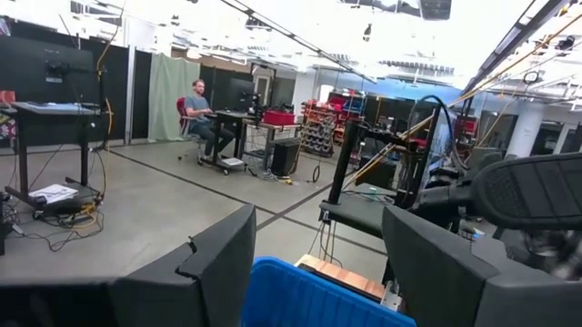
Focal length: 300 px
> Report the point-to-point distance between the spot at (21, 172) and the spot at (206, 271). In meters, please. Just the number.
3.55
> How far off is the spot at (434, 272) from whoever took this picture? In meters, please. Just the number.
0.07
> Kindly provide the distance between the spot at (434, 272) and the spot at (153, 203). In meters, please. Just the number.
3.53
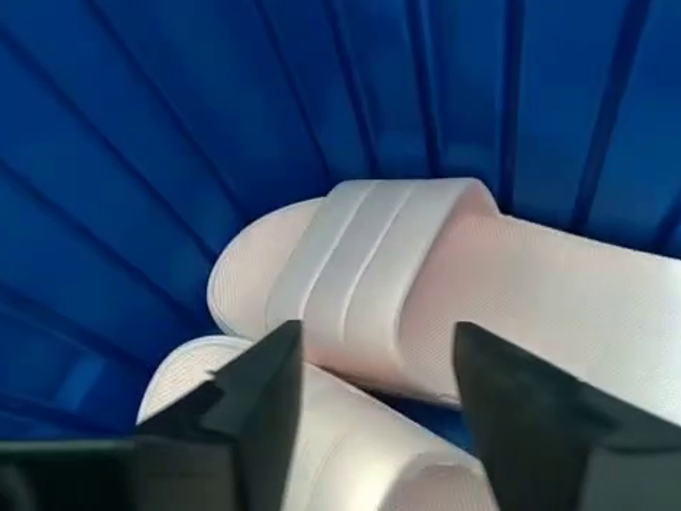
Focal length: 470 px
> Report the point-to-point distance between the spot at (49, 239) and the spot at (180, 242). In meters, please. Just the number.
0.06
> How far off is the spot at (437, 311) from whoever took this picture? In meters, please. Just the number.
0.19
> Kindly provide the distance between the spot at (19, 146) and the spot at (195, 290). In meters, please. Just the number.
0.11
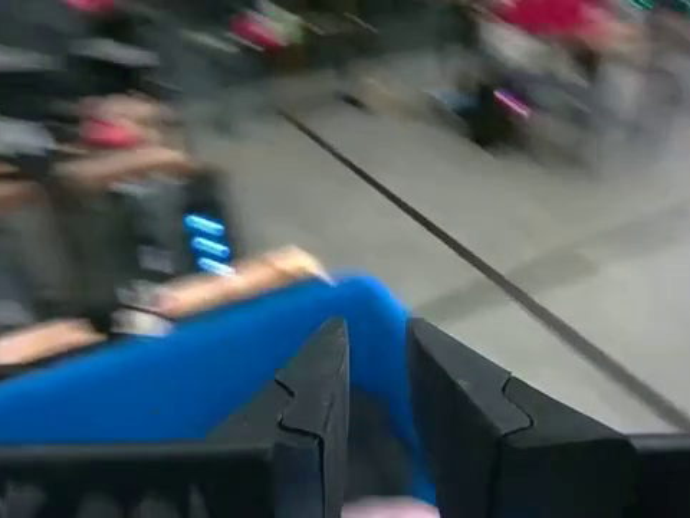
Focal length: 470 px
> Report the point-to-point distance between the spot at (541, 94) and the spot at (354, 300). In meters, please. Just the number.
3.20
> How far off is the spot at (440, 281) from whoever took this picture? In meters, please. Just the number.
2.30
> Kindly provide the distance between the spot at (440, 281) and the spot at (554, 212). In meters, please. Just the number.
0.98
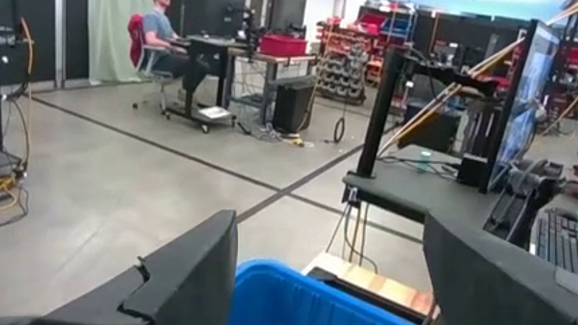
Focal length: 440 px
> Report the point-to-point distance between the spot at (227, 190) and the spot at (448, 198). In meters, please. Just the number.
2.23
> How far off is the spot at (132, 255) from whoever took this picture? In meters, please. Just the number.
2.39
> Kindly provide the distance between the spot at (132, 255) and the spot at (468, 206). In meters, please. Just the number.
1.81
